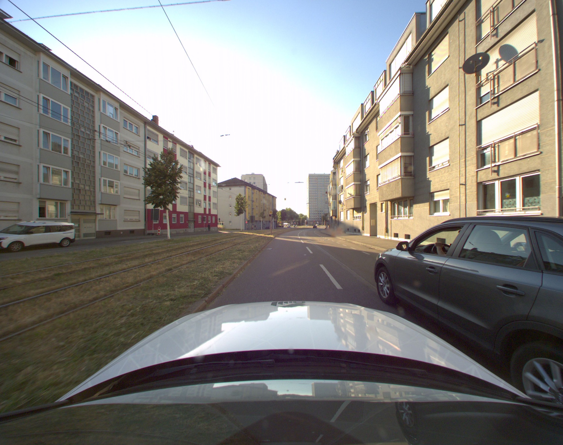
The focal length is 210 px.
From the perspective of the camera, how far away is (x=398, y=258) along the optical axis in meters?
3.47

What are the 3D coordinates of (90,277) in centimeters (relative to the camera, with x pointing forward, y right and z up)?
(594, -548, -157)

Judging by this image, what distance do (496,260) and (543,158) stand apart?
331 inches

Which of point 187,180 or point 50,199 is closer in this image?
point 50,199

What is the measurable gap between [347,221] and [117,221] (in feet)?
94.5

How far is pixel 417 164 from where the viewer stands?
13.7m

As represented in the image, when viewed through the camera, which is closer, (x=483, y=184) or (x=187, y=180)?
(x=483, y=184)

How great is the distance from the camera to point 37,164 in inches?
661

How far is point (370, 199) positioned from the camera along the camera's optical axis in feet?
71.1

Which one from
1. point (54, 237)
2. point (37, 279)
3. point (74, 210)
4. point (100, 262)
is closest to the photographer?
point (37, 279)

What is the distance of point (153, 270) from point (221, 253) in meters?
3.61

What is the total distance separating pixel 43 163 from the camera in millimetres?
16938

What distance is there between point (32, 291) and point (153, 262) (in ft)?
11.9

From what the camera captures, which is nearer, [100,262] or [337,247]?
[100,262]

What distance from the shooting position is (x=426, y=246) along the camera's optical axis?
279 cm

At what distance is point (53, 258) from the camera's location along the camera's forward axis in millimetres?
9552

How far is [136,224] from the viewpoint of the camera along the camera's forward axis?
88.9 ft

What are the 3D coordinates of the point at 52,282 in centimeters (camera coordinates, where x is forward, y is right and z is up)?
(570, -631, -163)

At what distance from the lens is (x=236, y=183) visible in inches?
2745

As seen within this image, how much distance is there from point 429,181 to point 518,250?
504 inches

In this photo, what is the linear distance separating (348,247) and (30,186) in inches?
960

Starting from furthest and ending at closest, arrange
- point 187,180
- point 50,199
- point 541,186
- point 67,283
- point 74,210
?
point 187,180, point 74,210, point 50,199, point 541,186, point 67,283

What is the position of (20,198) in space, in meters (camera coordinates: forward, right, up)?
(15.76, -19.86, 1.68)
